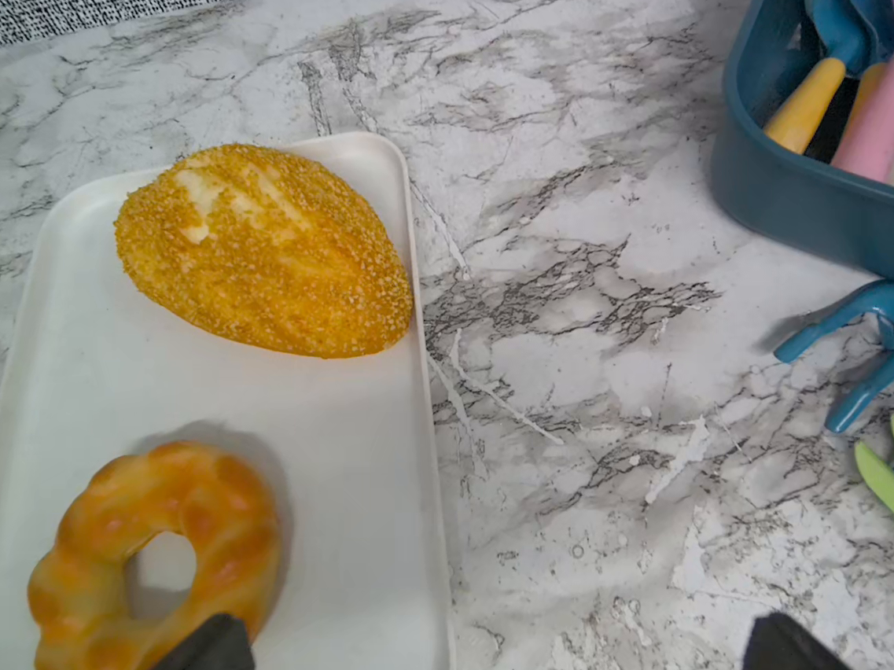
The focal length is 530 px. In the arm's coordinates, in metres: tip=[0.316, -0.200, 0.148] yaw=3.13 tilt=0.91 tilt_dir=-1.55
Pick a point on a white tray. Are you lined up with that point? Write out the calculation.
White tray: at (353, 513)
Spot straight below the gripper: (501, 620)
Gap right in the image: about -0.067 m
Gap up in the image: about 0.040 m
Image right, in the arm's axes = (cos(yaw), sin(yaw)) = (cos(3.13), sin(3.13)) = (-1.000, 0.012)
Image up, in the arm's axes = (-sin(yaw), cos(yaw)) = (-0.012, -1.000)
Move = gap right * image right + gap up * image up = -0.067 * (-1.000, 0.012) + 0.040 * (-0.012, -1.000) = (0.067, -0.041) m
New position = tip + move = (0.316, -0.200) + (0.067, -0.041) = (0.383, -0.241) m
Distance to move = sqrt(0.067^2 + (-0.041)^2) = 0.079 m
Lined up (within 0.02 m)? 0.079 >= 0.02, so no
